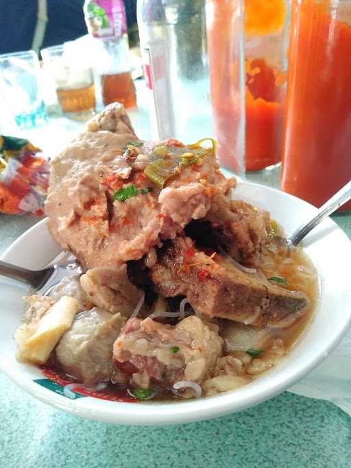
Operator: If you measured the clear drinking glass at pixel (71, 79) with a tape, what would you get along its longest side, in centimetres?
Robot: It's 10.8 centimetres long.
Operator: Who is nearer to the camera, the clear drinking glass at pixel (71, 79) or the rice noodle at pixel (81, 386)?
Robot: The closer one is the rice noodle.
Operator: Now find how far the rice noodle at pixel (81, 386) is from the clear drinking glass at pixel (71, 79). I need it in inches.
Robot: Just about 22.7 inches.
